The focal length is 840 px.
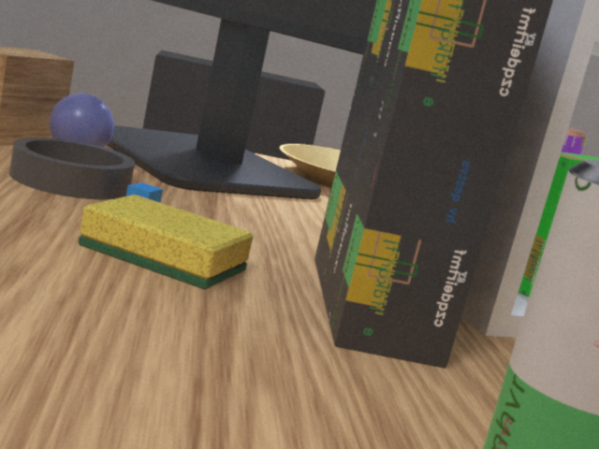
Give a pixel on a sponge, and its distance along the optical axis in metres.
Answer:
(166, 239), 0.485 metres

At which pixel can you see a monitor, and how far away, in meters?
[238,95], 0.807 meters

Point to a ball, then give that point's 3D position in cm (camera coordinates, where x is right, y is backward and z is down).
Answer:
(82,120), at (-18.8, -71.8, -9.0)

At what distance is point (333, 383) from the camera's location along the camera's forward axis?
1.300 feet

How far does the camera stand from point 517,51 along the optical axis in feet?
1.339

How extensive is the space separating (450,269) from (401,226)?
35 millimetres

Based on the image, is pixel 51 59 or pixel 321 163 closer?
pixel 51 59

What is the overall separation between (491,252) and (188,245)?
7.37 inches

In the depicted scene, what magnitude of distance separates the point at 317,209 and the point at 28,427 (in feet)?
1.591

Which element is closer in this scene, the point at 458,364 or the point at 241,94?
the point at 458,364

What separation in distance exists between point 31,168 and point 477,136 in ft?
1.128

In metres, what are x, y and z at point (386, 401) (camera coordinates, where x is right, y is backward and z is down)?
(0.040, -0.391, 0.082)

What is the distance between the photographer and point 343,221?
0.500 metres

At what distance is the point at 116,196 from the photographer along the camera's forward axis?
63.5cm

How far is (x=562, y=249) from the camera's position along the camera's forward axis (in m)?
0.290

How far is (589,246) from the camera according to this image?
28.1cm

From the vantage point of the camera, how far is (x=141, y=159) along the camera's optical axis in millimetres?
757

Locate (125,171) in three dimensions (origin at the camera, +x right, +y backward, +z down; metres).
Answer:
(-0.133, -0.636, -0.041)

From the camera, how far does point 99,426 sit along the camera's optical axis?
31.0 cm
